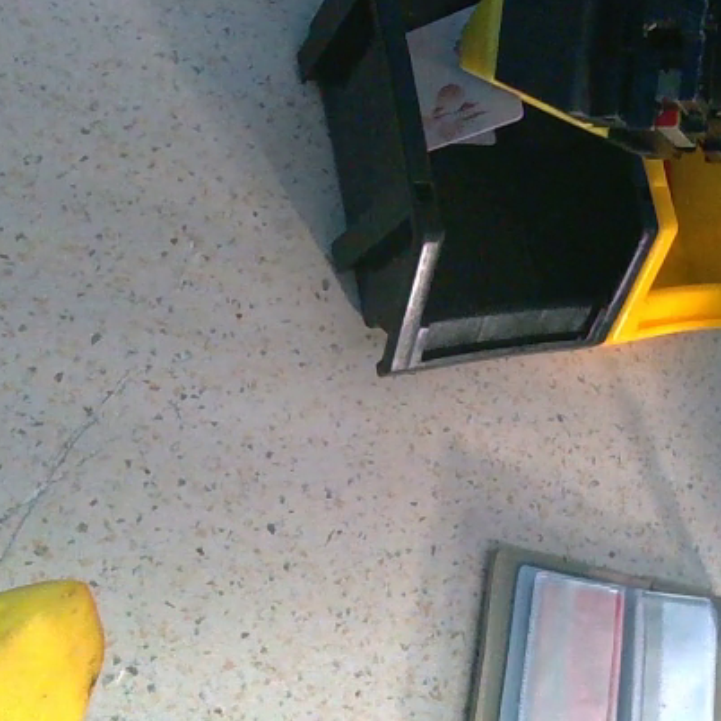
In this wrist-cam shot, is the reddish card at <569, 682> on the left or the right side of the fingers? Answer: Right
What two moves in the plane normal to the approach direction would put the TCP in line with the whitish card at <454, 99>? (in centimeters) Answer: Right by 0.3cm and up by 4.0cm
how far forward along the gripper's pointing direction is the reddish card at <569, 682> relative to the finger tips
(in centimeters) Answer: 14.9cm
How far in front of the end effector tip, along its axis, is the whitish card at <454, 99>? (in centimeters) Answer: 25.0cm
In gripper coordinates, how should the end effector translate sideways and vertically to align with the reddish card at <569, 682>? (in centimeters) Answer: Right by 5.7cm and down by 19.6cm
